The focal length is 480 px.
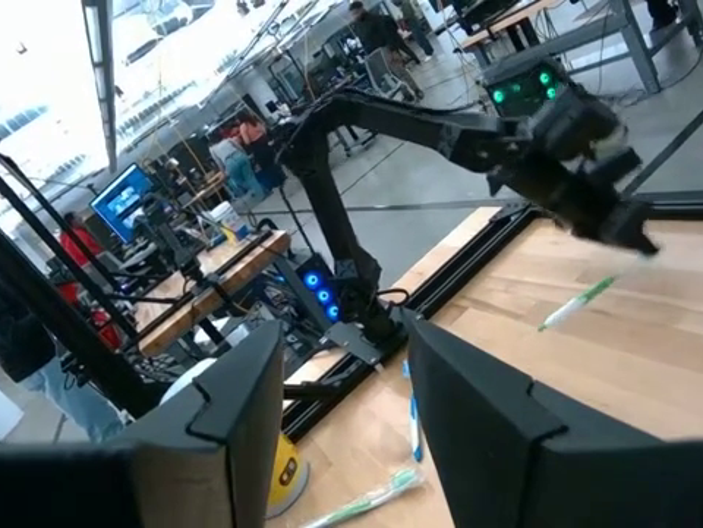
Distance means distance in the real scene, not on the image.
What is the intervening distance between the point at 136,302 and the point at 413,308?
1.930 metres

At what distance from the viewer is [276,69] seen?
547.9cm

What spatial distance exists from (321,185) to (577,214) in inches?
13.36

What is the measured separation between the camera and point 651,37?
3319 mm

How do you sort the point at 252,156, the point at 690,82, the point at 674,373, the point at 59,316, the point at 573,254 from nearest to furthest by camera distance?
the point at 674,373, the point at 59,316, the point at 573,254, the point at 690,82, the point at 252,156

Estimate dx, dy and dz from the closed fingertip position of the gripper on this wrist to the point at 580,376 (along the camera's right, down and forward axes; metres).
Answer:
(0.261, 0.111, 0.459)

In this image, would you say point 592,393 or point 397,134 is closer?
point 592,393

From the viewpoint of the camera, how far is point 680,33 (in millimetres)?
3461

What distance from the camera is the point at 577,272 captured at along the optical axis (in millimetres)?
725

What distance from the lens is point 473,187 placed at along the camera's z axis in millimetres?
3602

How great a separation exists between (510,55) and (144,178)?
10.099 ft

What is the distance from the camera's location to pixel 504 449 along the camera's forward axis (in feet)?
0.229

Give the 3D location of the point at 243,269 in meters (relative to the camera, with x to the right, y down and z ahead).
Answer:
(-0.465, 0.021, 2.005)

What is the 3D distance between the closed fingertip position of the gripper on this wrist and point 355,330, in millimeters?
792

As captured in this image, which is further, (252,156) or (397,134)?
(252,156)

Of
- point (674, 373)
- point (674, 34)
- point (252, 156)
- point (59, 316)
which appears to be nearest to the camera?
point (674, 373)

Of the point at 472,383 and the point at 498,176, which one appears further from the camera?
the point at 498,176

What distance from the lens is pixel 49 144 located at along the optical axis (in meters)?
4.269

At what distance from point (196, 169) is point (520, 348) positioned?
5054 mm

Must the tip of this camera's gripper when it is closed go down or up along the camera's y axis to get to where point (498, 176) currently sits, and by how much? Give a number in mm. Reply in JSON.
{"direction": "up", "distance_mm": 127}

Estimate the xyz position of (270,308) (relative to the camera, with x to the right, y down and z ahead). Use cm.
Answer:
(-56.4, 30.5, 322.3)

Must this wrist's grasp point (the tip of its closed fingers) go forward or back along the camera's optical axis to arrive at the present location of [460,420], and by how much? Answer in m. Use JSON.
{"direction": "back", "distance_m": 0.027}

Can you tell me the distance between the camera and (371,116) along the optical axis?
0.620 m

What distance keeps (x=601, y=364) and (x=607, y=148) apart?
10.27 inches

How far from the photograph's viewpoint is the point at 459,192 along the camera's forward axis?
3636 millimetres

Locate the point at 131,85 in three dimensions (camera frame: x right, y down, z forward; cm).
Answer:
(-231.0, -186.6, 473.4)

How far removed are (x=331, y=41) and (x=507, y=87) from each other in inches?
103.78
